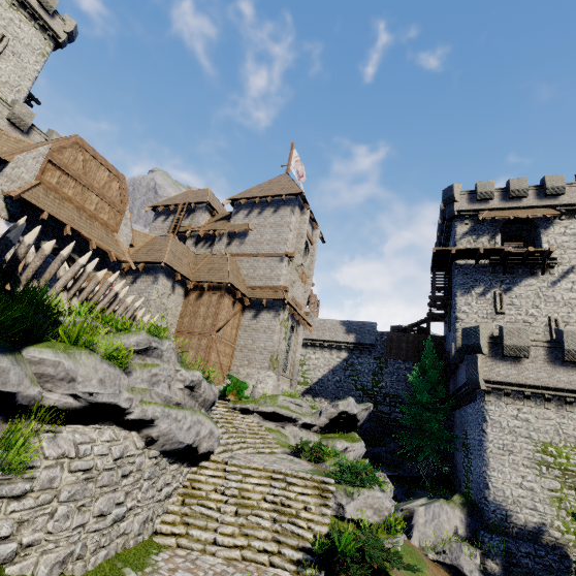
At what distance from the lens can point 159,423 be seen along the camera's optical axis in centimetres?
889

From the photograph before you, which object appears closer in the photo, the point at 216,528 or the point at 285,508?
the point at 216,528

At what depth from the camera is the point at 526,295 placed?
26.9 meters

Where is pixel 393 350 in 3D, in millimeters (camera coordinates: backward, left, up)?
(-35949, -11403, -6796)

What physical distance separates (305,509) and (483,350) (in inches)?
624

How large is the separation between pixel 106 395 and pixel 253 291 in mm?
17835

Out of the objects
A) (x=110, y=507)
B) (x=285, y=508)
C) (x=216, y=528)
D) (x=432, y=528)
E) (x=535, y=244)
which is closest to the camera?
(x=110, y=507)

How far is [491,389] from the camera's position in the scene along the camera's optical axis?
67.6 feet

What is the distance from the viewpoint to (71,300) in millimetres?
9902

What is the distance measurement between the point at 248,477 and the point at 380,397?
25916 mm

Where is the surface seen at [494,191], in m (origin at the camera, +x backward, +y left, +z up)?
(-30.48, -18.63, 8.69)

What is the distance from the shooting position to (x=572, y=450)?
18.3 metres

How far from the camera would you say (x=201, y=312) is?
2202cm

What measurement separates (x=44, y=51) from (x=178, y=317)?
3238 cm

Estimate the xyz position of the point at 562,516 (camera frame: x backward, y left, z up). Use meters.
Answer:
(-17.44, -14.37, -12.03)

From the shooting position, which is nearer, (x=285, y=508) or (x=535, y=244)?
(x=285, y=508)

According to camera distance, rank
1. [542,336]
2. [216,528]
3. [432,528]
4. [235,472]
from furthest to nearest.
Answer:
[542,336], [432,528], [235,472], [216,528]

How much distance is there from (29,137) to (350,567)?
35.1 m

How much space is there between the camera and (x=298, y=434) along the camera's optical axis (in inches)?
844

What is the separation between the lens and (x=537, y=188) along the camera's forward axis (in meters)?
29.4

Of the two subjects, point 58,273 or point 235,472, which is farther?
point 235,472

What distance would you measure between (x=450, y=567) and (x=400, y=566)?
492 inches

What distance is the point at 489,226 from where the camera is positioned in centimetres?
2999
